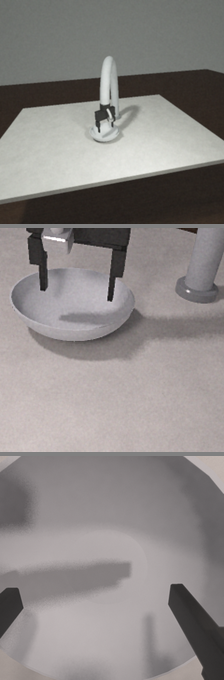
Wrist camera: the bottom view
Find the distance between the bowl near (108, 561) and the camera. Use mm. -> 161 mm.
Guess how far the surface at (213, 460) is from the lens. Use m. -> 0.132 m.
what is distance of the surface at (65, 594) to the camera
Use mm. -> 174 mm.
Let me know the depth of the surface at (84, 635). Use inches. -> 7.1 in.
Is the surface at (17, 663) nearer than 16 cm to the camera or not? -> No.
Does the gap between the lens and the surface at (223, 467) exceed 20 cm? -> No.
